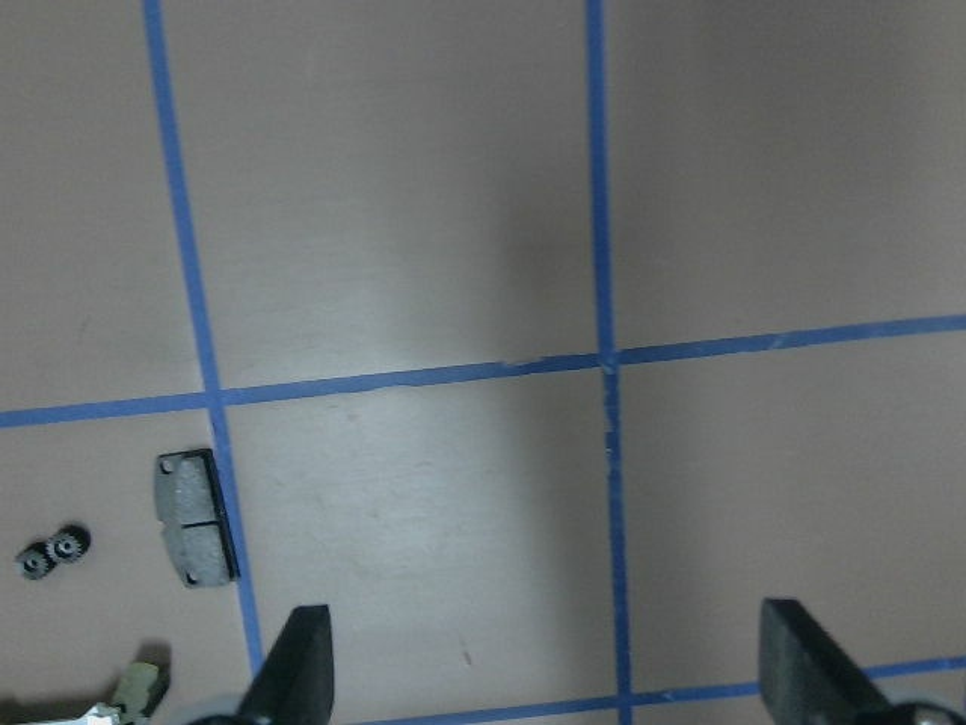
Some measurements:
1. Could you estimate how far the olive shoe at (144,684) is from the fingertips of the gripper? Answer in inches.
15.3
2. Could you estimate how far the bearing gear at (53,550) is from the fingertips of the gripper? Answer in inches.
15.6
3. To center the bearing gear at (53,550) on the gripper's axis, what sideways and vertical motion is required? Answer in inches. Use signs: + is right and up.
[-11.2, -3.5]
